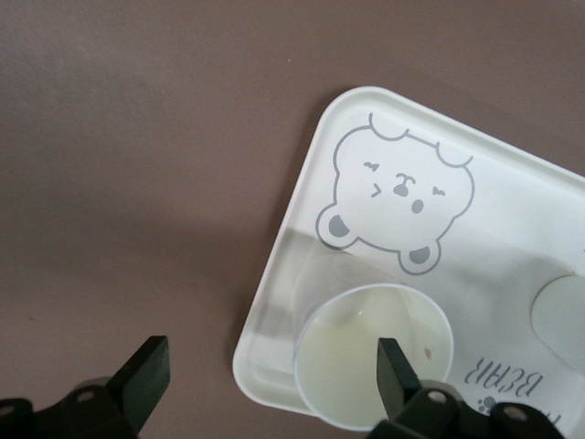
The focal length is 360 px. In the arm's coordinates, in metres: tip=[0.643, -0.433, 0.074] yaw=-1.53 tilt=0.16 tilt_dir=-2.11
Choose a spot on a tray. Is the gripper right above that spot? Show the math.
Tray: pixel (512, 211)
Going straight down, the gripper lands at: (265, 299)
Error right in the picture ~ 0.175 m
Error up in the picture ~ 0.051 m
Picture right, in the arm's axes = (cos(yaw), sin(yaw)) = (cos(-1.53), sin(-1.53)) = (0.041, -0.999)
Picture up, in the arm's axes = (-sin(yaw), cos(yaw)) = (0.999, 0.041)
Move = error right * picture right + error up * picture up = 0.175 * (0.041, -0.999) + 0.051 * (0.999, 0.041) = (0.058, -0.173) m
Target = tip + move = (0.643, -0.433) + (0.058, -0.173) = (0.701, -0.606) m
Distance to move = sqrt(0.058**2 + (-0.173)**2) = 0.182 m
Lined up (within 0.02 m)? 0.182 >= 0.02, so no
